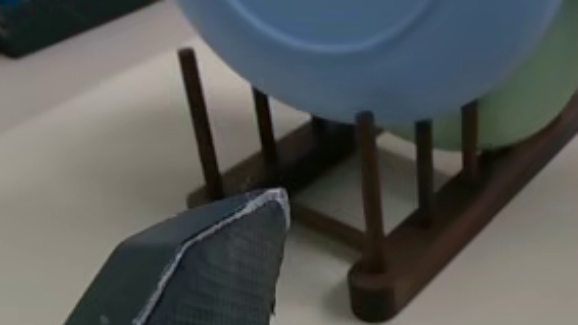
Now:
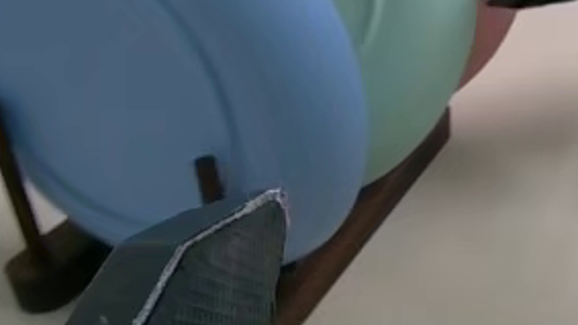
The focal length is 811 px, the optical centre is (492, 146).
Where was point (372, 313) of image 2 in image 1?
[505, 273]
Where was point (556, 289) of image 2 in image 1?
out of view
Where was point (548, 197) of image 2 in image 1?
out of view
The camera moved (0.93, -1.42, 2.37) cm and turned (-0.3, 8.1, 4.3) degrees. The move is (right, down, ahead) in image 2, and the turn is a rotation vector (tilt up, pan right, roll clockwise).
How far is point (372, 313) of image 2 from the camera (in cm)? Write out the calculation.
Match in image 1: (505, 273)
Lens distortion: small
Corrected for the turn = (505, 273) rotated by (0.3, -8.1, -4.3) degrees = (399, 272)
Shift in y = 272 - 313 = -41 px
Pixels from centre = 272 - 146 = 126 px
Depth = (focal length * move down - pixels from centre * move ahead) / shift = (811 * (-1.42) - 126 * 2.37) / (-41) = (-1151.62 - 298.62) / (-41) = -1450.24 / (-41) = 35.4 cm
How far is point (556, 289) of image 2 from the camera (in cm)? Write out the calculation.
Match in image 1: out of view, so can't triangulate
Estimated depth ≈ 36.1 cm
